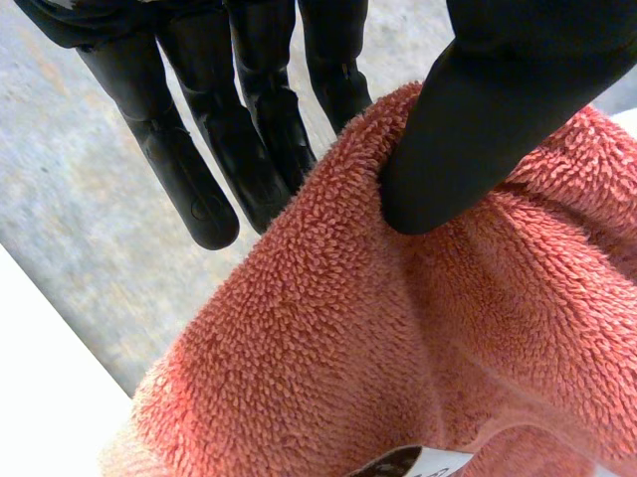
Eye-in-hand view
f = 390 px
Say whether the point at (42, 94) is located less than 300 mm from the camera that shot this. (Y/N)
N.
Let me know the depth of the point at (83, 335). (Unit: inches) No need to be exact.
Somewhere near 27 in.
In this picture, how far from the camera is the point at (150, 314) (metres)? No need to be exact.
I'd say 0.72 m.
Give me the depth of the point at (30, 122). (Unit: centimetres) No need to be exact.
Somewhere near 62 cm.
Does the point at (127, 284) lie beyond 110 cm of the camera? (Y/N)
N.
